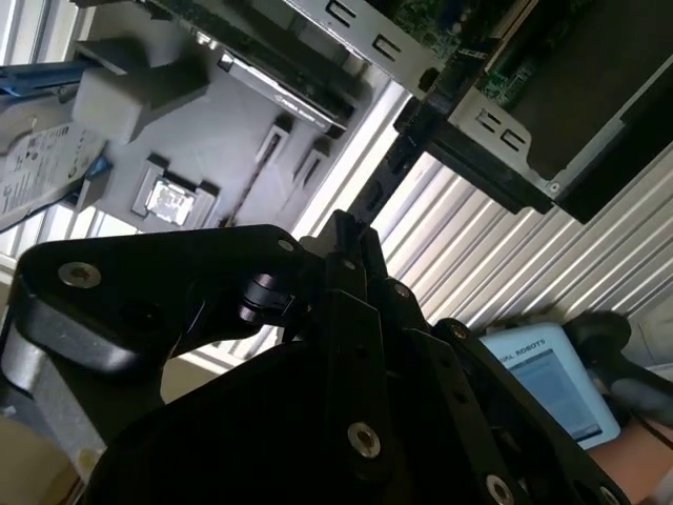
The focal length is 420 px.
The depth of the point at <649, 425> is 15 in.
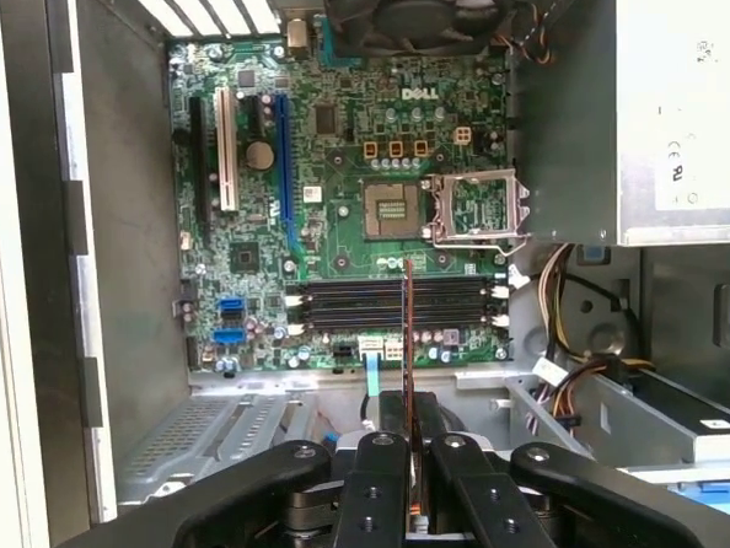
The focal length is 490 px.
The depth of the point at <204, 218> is 14 in.
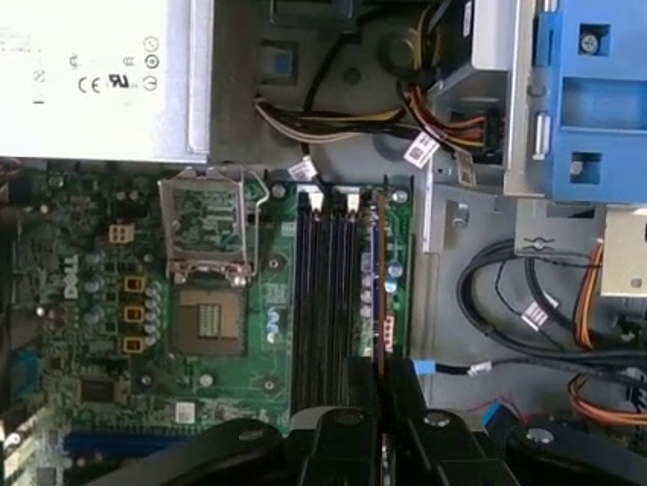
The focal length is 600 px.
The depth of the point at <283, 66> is 14 in.
